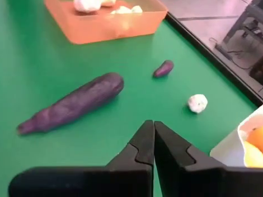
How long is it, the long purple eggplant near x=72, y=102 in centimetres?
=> 16.0 cm
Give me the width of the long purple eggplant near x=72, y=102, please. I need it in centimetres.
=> 3.5 cm
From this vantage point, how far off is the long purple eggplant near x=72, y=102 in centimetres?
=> 24.5 cm
